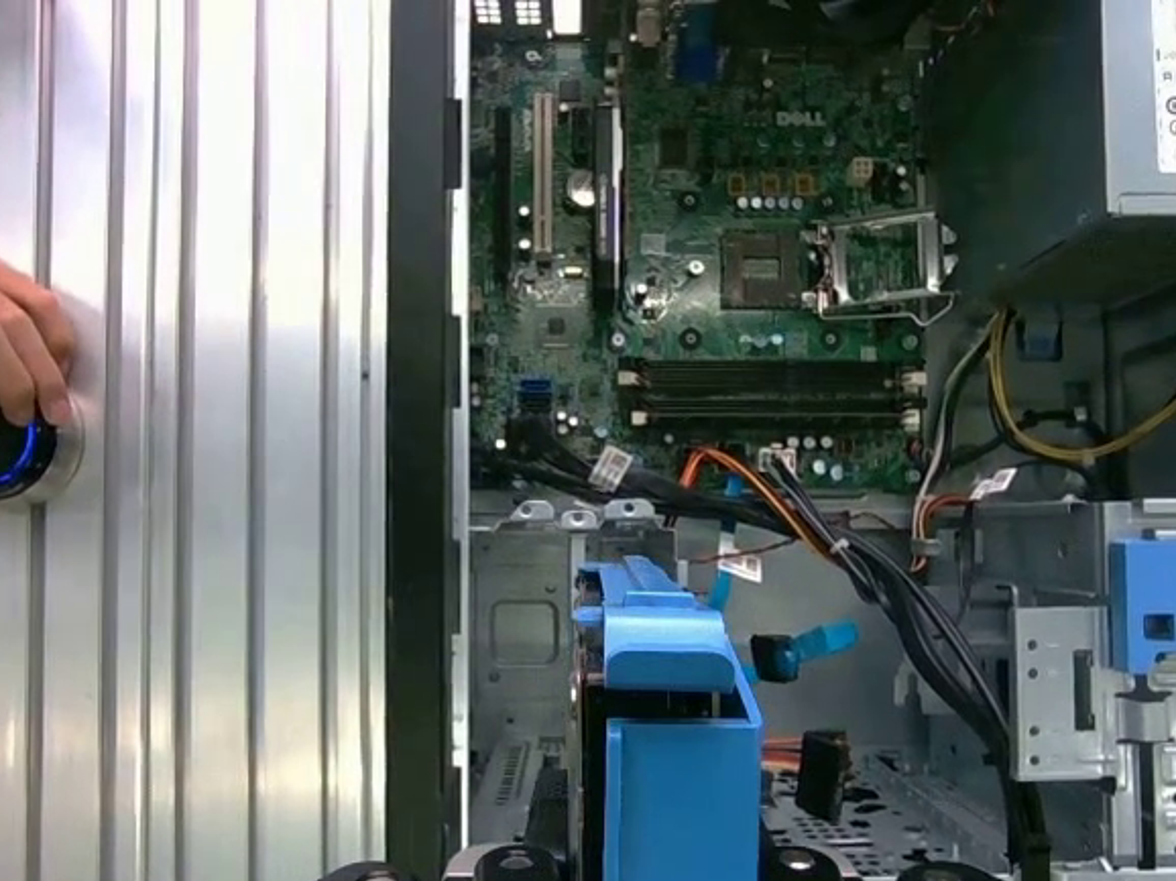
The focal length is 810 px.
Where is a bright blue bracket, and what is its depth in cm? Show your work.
Pixel: (682, 802)
Edges: (604, 747), (762, 732)
Size in pixels = sqrt((762 - 604)^2 + (747 - 732)^2) = 159 px
Real size ≈ 2.1 cm
Depth = focal length * real size / size in pixels = 810 * 2.1 / 159 = 10.7 cm
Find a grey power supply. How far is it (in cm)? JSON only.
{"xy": [1089, 116], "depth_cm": 30.2}
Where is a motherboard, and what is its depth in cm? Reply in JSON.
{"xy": [709, 245], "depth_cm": 43.2}
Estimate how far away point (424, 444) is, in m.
0.268
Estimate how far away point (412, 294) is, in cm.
26.9
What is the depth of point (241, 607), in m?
0.439
